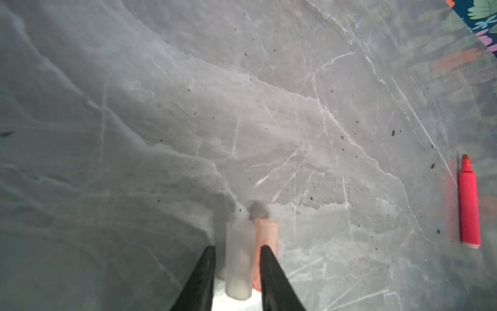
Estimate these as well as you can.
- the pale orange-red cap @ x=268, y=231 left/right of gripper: right
